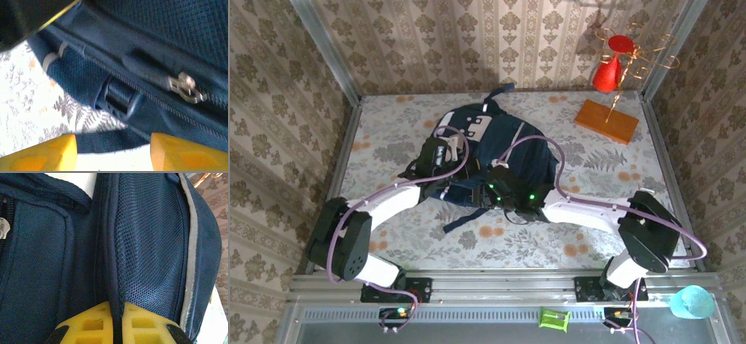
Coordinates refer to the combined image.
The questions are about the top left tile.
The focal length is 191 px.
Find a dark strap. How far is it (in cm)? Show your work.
Pixel: (110, 143)
Edges: (111, 130), (114, 151)
Span in the image = √((114 - 111)² + (151 - 130)²) = 21 px
Physical span ≈ 2.3 cm
Depth = focal length × physical span / span in the image = 191 × 2.3 / 21 = 20.9 cm
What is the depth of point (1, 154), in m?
0.307
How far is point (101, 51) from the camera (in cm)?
11.3
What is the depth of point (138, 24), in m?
0.088
